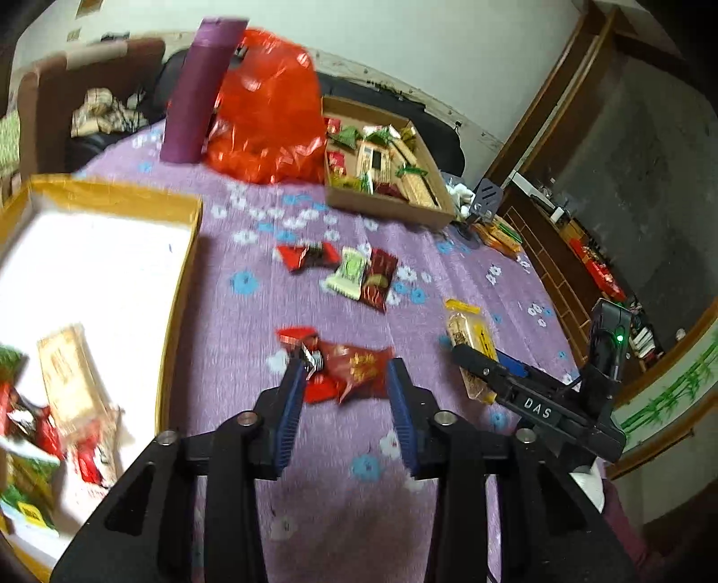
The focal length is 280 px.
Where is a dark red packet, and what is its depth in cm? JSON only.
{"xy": [382, 266], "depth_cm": 30.4}
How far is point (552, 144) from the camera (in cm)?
102.7
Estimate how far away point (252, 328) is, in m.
0.206
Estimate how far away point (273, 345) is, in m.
0.205
